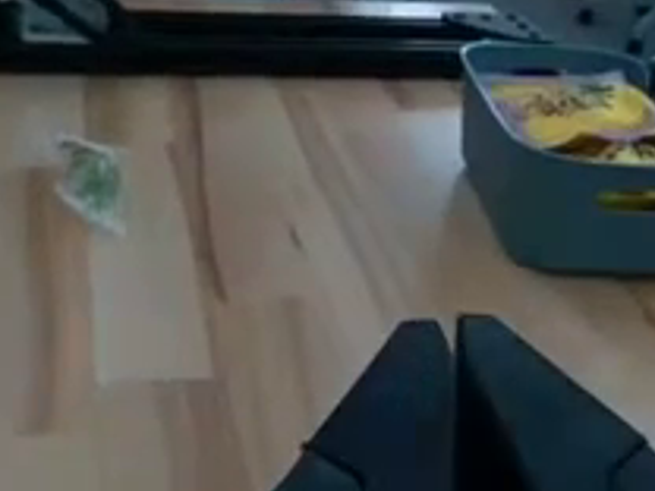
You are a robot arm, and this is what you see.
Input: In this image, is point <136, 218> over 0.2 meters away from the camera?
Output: Yep.
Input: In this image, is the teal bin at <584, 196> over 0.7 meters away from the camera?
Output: Nope.
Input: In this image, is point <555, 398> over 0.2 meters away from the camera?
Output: Nope.
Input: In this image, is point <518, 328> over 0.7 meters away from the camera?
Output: Nope.
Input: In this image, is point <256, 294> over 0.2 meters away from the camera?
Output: Yep.
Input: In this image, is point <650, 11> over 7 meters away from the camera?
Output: Nope.
